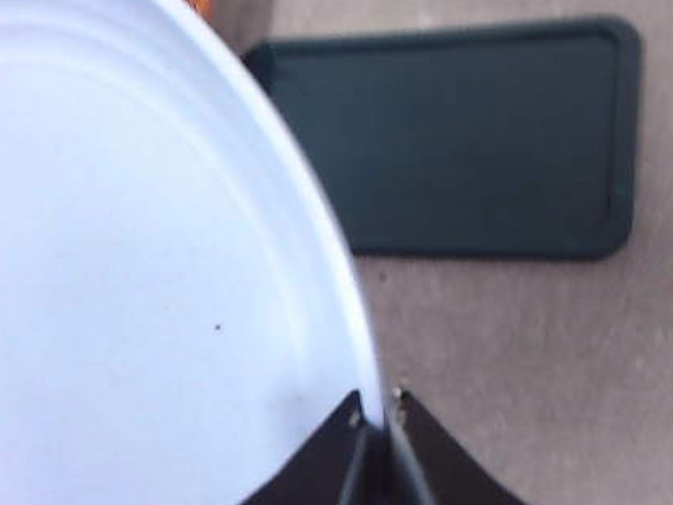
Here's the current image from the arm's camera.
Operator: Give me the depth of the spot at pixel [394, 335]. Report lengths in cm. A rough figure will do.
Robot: approx. 39 centimetres
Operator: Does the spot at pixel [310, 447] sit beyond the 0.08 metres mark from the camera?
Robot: yes
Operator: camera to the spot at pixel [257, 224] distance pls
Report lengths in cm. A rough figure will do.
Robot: approx. 15 centimetres
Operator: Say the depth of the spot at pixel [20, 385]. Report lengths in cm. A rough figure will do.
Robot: approx. 19 centimetres
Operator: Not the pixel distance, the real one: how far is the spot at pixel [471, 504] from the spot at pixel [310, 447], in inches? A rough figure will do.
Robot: approx. 1 inch
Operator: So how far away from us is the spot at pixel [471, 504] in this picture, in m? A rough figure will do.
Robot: approx. 0.09 metres
